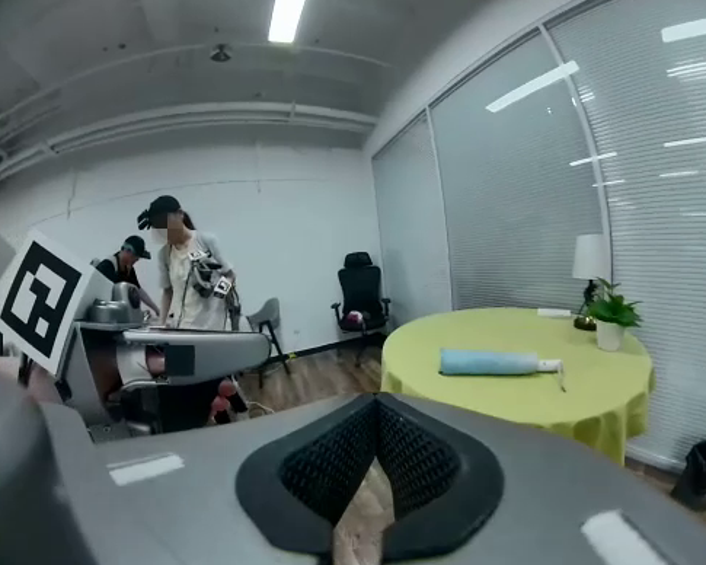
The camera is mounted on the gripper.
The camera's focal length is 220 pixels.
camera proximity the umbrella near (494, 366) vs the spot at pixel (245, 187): The umbrella near (494, 366).
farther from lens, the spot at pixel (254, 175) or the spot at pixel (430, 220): The spot at pixel (254, 175).
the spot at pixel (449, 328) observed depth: 0.93 metres.
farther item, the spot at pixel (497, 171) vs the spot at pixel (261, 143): The spot at pixel (261, 143).
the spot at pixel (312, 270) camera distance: 2.59 metres.
